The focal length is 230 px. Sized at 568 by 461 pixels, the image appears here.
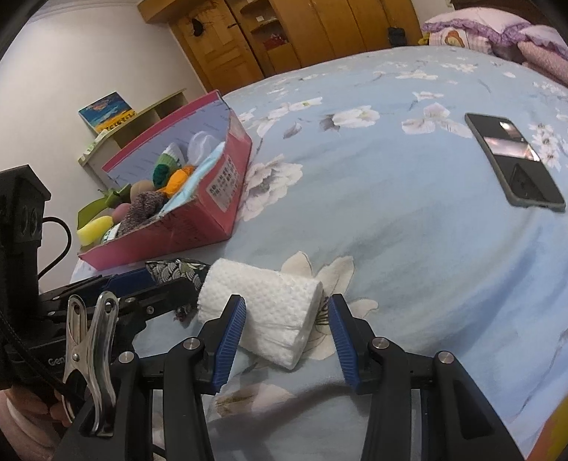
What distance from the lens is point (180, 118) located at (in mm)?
255

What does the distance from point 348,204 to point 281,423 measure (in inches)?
5.66

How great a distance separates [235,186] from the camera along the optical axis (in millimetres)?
212

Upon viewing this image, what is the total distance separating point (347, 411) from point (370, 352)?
39 mm

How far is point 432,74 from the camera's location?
13.63 inches

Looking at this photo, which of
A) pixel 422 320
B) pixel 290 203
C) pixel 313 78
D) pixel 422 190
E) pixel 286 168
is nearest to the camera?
pixel 422 320

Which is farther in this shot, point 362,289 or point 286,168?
point 286,168

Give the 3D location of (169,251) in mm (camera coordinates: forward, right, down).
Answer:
(211, -117, 20)

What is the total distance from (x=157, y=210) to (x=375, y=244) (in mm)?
225

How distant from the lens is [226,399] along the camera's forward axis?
99 millimetres

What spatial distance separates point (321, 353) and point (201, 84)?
3757mm

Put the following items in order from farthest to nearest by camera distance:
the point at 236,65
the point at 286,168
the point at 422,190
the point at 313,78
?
the point at 236,65 > the point at 313,78 > the point at 286,168 > the point at 422,190

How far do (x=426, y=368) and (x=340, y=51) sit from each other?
294.4cm

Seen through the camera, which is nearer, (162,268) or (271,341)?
(271,341)

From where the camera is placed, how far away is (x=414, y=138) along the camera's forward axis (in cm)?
18.2

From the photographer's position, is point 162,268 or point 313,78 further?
point 313,78

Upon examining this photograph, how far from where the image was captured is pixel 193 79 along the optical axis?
2.595m

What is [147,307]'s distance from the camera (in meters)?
0.111

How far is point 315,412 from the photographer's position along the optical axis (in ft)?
0.264

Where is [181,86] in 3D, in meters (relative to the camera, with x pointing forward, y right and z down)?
(2.317, -1.327, -1.888)

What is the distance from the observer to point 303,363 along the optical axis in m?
0.103

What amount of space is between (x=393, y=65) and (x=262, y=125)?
50.6 cm

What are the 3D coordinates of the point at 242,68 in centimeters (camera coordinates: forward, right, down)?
(260.9, -59.6, -232.2)
